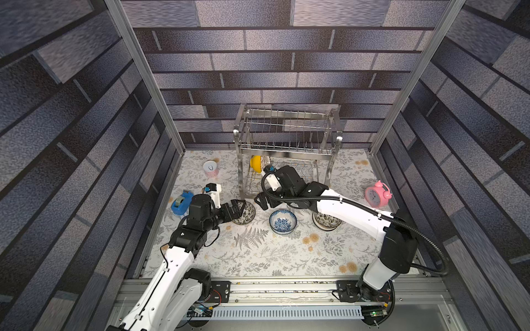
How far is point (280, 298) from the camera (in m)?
0.744
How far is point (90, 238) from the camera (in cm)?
62.8
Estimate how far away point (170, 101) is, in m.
1.022
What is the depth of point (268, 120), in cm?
113.6
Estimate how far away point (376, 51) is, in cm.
84.6
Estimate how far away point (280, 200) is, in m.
0.698
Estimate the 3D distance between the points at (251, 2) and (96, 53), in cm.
55.0
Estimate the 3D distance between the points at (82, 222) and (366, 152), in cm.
134.7
